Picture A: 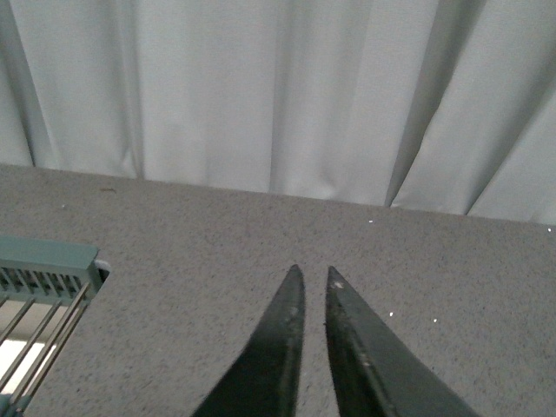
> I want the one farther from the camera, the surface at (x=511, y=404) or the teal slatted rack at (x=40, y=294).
The teal slatted rack at (x=40, y=294)
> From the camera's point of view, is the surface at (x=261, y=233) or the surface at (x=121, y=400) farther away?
The surface at (x=261, y=233)
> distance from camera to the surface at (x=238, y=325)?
Roughly 37.6 centimetres
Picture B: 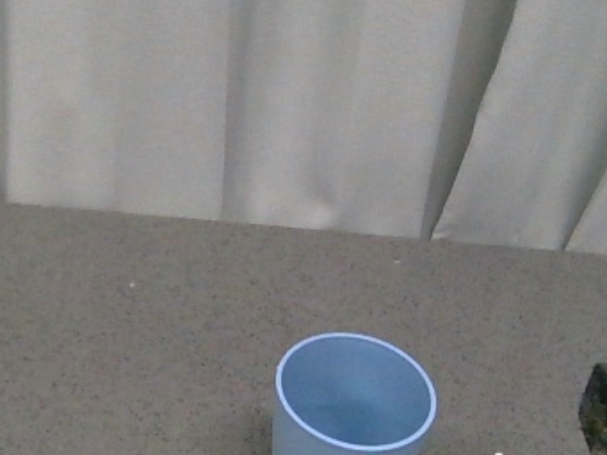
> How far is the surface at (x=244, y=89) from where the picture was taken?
Roughly 61.0 centimetres
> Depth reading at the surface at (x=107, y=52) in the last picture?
Roughly 58.1 centimetres
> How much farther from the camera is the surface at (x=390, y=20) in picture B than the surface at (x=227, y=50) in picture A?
13.9 centimetres
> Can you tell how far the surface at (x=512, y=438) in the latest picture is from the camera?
Roughly 48.1 centimetres
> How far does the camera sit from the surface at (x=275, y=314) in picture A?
Roughly 7.7 centimetres
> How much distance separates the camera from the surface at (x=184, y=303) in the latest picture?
Roughly 54.9 centimetres
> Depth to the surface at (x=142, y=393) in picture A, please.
Roughly 31.2 centimetres
